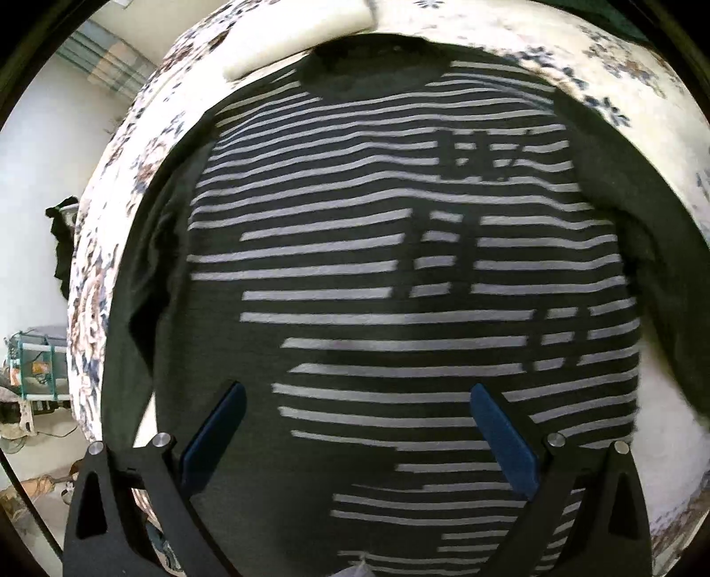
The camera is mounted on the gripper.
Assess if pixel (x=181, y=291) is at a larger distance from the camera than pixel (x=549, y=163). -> Yes
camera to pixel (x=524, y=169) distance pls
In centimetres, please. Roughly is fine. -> 16
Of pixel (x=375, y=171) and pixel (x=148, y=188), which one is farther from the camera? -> pixel (x=148, y=188)
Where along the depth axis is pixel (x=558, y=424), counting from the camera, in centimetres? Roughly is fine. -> 14
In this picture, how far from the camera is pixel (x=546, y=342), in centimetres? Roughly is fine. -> 15
